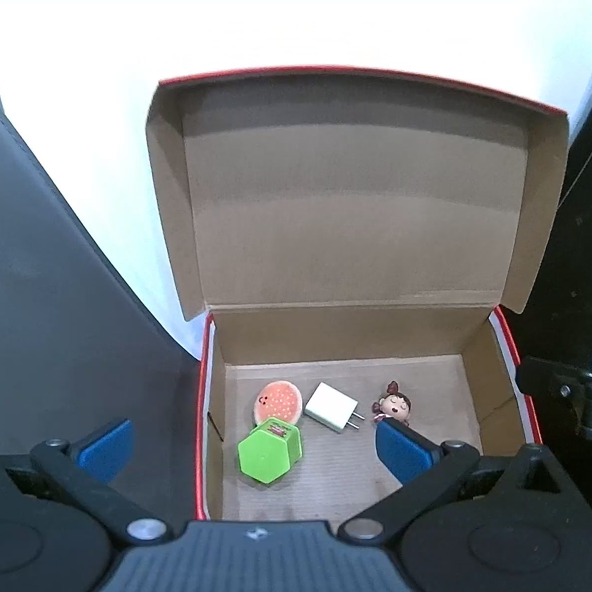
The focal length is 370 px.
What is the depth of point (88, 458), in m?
0.091
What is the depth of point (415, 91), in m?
0.196
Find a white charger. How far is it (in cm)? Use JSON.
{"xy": [329, 407], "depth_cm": 36.5}
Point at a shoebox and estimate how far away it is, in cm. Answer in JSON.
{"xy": [352, 223], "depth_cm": 28.0}
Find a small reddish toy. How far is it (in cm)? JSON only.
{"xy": [396, 407], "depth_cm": 36.1}
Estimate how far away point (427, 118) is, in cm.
20.7
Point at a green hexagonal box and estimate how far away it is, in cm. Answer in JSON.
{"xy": [269, 452], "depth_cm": 32.4}
